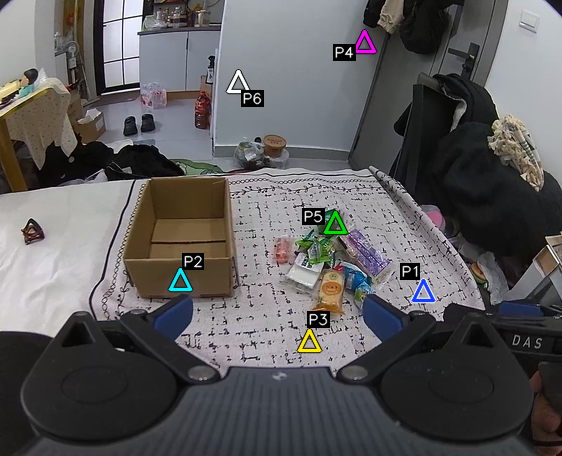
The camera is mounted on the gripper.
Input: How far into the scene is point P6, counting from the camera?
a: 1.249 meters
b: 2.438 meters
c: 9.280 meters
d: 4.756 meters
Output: a
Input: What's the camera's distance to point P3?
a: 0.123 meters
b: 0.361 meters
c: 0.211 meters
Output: b
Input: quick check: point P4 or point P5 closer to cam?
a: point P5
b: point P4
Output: a
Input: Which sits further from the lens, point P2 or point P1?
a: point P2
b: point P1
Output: b
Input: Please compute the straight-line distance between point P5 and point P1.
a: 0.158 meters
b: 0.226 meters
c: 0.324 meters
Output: b
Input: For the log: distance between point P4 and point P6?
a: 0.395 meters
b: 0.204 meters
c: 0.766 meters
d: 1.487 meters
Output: c
